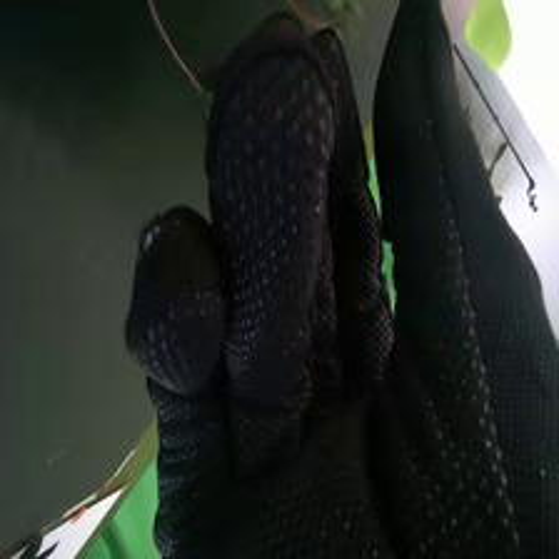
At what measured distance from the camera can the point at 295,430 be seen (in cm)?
6.8

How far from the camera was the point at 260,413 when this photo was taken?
0.068 m

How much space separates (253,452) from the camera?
6.8cm

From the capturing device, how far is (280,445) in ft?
0.222

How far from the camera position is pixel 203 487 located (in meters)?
0.072

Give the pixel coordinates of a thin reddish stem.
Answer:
(175, 51)

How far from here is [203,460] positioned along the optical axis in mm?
72
